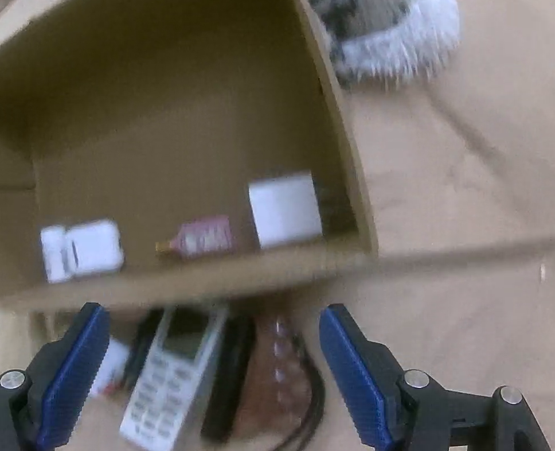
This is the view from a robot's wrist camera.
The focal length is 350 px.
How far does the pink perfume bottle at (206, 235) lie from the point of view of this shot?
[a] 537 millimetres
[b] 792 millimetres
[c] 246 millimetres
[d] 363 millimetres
c
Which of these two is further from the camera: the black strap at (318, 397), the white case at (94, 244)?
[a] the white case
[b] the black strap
a
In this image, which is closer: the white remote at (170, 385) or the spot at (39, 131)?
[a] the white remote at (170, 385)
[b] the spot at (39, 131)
a
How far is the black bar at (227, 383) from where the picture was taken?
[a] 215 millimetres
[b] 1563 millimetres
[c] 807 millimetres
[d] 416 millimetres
a
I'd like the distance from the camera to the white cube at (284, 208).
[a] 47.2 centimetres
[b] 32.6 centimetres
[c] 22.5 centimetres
c
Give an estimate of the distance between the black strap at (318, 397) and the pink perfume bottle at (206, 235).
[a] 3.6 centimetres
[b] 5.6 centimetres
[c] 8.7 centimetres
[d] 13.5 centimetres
d
